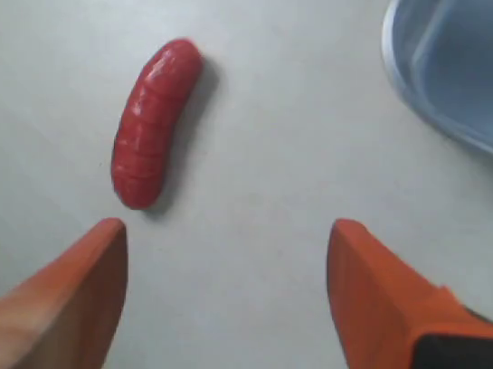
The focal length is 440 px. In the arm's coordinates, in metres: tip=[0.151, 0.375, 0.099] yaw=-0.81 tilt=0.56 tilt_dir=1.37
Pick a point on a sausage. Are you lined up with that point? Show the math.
Sausage: pixel (155, 123)
Spot straight below the gripper: (299, 231)
Error right in the image ~ -0.071 m
Error up in the image ~ 0.053 m
Image right, in the arm's axes = (cos(yaw), sin(yaw)) = (cos(-0.81), sin(-0.81)) = (0.689, -0.724)
Image up, in the arm's axes = (-sin(yaw), cos(yaw)) = (0.724, 0.689)
Move = error right * image right + error up * image up = -0.071 * (0.689, -0.724) + 0.053 * (0.724, 0.689) = (-0.011, 0.088) m
Target = tip + move = (0.151, 0.375) + (-0.011, 0.088) = (0.140, 0.463) m
Length of the move = sqrt((-0.011)**2 + 0.088**2) = 0.089 m
Lined up (within 0.02 m)? 0.089 >= 0.02, so no
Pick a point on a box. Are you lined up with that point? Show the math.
Box: pixel (464, 43)
Spot straight below the gripper: (299, 231)
Error right in the image ~ 0.077 m
Error up in the image ~ 0.091 m
Image right, in the arm's axes = (cos(yaw), sin(yaw)) = (cos(-0.81), sin(-0.81)) = (0.689, -0.724)
Image up, in the arm's axes = (-sin(yaw), cos(yaw)) = (0.724, 0.689)
Move = error right * image right + error up * image up = 0.077 * (0.689, -0.724) + 0.091 * (0.724, 0.689) = (0.119, 0.007) m
Target = tip + move = (0.151, 0.375) + (0.119, 0.007) = (0.270, 0.382) m
Length of the move = sqrt(0.119**2 + 0.007**2) = 0.119 m
Lined up (within 0.02 m)? 0.119 >= 0.02, so no
